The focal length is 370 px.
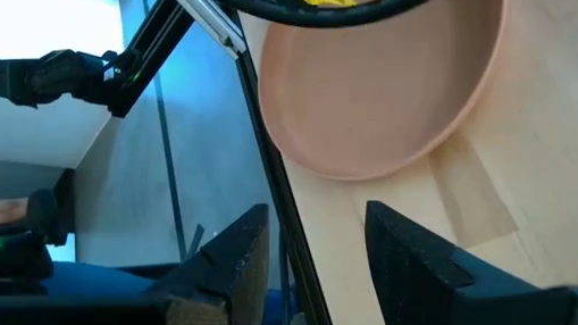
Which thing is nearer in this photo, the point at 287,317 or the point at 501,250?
the point at 501,250

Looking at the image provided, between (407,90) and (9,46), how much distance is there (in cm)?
285.7

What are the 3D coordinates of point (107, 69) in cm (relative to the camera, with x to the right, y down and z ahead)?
(-26.0, -13.2, 51.8)

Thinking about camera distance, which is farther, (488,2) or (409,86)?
(409,86)

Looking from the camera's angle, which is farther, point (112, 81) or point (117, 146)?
point (117, 146)

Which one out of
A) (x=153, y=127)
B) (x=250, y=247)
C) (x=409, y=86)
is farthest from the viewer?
(x=153, y=127)

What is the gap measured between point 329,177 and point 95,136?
3.087 meters

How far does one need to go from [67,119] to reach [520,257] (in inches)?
119.49

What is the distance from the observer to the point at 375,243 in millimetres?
94

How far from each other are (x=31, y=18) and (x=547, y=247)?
303.3cm

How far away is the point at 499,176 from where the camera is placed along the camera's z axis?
0.193 m

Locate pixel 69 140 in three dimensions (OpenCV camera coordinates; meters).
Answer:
(-1.693, -0.171, 2.798)

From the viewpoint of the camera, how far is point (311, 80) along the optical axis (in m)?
0.297

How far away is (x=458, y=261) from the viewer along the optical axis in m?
0.070

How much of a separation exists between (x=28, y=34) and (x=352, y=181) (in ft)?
9.428

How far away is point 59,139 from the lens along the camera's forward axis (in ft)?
9.005

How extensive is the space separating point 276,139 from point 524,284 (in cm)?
24.5

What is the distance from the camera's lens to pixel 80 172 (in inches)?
123.83

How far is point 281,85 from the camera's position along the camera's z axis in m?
0.321

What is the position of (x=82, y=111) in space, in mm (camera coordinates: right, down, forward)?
(-1512, -370, 2650)

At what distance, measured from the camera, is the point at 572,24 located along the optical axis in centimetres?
17.9

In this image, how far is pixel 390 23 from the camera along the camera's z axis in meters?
0.251

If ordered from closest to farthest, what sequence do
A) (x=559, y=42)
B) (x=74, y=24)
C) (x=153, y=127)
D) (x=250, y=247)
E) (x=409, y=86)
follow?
(x=250, y=247) < (x=559, y=42) < (x=409, y=86) < (x=153, y=127) < (x=74, y=24)
